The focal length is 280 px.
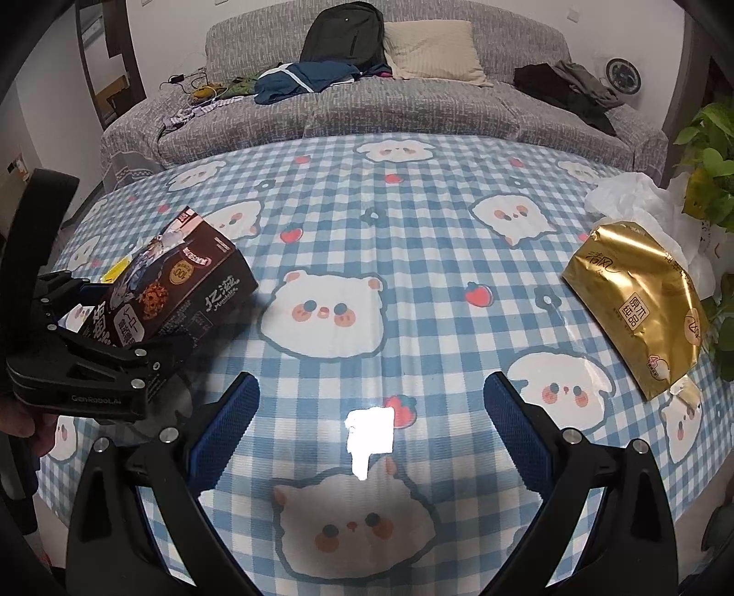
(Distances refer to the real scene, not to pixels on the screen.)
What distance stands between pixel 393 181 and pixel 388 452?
0.930ft

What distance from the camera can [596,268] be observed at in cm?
18.8

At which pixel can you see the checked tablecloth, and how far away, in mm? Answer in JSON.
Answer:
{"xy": [412, 221], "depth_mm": 274}

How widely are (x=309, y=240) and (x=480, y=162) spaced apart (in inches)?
10.60

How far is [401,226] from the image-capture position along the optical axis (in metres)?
0.27

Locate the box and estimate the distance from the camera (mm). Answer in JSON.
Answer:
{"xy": [183, 284], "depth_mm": 145}

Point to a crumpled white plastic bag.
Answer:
[642,197]

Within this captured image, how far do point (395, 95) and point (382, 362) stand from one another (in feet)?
2.74

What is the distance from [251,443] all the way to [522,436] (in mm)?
163

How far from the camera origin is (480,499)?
135 millimetres

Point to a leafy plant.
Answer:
(706, 173)

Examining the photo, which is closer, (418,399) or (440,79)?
(418,399)

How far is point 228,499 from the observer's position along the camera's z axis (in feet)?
0.44

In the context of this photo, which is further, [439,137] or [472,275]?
[439,137]

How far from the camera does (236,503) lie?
13.2 centimetres

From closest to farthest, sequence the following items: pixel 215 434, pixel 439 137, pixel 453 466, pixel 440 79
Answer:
pixel 215 434
pixel 453 466
pixel 439 137
pixel 440 79

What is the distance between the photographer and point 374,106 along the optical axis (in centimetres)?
68.4

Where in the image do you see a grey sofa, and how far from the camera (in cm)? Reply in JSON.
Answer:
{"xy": [412, 104], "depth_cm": 68.7}

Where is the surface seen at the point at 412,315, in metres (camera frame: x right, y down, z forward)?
(0.029, 0.012, 0.213)

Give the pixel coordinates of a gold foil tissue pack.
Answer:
(637,302)

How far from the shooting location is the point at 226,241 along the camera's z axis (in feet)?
0.53

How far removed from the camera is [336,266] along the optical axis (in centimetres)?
24.2

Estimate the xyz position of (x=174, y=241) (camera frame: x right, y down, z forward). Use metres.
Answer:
(-0.144, -0.041, 0.164)
